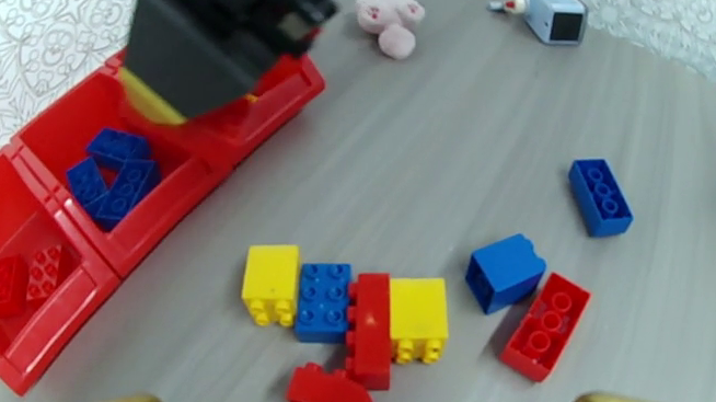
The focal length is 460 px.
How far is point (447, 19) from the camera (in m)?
0.53
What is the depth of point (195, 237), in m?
0.33
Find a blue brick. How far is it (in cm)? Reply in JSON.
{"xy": [605, 214], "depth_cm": 30.5}
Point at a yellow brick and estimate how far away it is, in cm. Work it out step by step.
Pixel: (272, 276)
Edges: (266, 324), (274, 245)
Span in the image = √((274 − 266)² + (324 − 245)²) = 79 px
Physical span ≈ 5.0 cm
Depth = focal length × physical span / span in the image = 460 × 5.0 / 79 = 29.1 cm
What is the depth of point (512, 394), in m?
0.25
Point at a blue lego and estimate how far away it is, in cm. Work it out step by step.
Pixel: (323, 299)
Edges: (299, 302), (348, 304)
Span in the image = √((348 − 299)² + (304 − 302)²) = 49 px
Physical span ≈ 3.0 cm
Depth = focal length × physical span / span in the image = 460 × 3.0 / 49 = 28.2 cm
